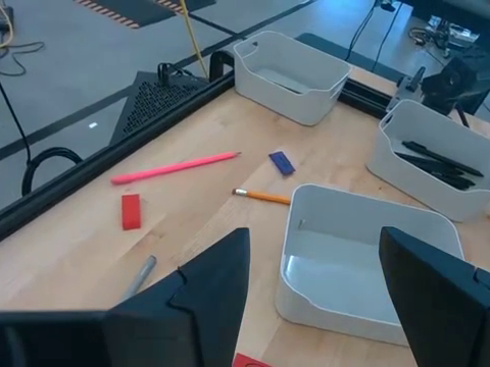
How much space is there between your fingertips and the red eraser at <131, 207> in m? Tell me briefly.
Answer: Estimated at 0.359 m.
How much space is there between your fingertips and the thin pink-red pencil in m? Tell me briefly.
Answer: Estimated at 0.397 m.
How much space is there between your fingertips and the pen at <142, 275> in m? Tell me briefly.
Answer: Estimated at 0.307 m.
